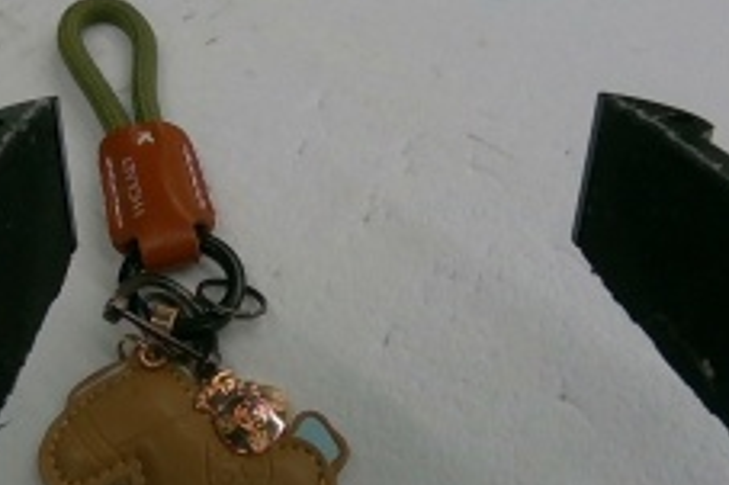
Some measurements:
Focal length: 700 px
farther from lens, the tan leather horse charm or the orange tag: the orange tag
the orange tag_width: 22 millimetres
